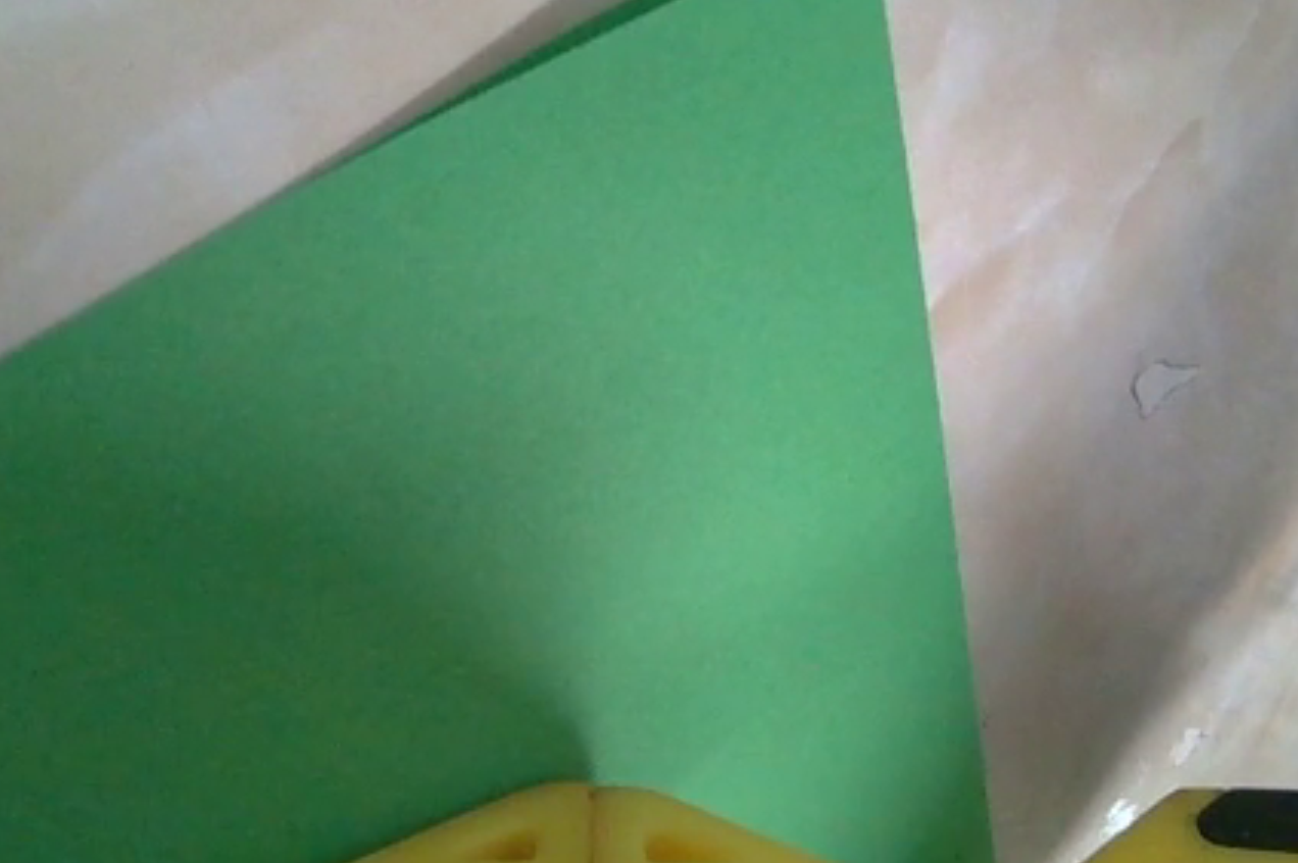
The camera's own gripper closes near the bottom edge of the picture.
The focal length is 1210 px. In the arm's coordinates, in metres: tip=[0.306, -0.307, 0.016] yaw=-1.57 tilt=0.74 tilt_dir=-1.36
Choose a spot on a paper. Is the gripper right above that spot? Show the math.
Paper: at (387, 524)
Spot straight below the gripper: (581, 844)
Error right in the picture ≈ -0.017 m
Error up in the picture ≈ 0.032 m
Picture right, in the arm's axes = (cos(yaw), sin(yaw)) = (cos(-1.57), sin(-1.57)) = (0.001, -1.000)
Picture up, in the arm's axes = (-sin(yaw), cos(yaw)) = (1.000, 0.001)
Move = error right * picture right + error up * picture up = -0.017 * (0.001, -1.000) + 0.032 * (1.000, 0.001) = (0.032, 0.017) m
Target = tip + move = (0.306, -0.307) + (0.032, 0.017) = (0.338, -0.290) m
Length of the move = sqrt(0.032^2 + 0.017^2) = 0.036 m
Lined up (within 0.02 m)? 0.036 >= 0.02, so no
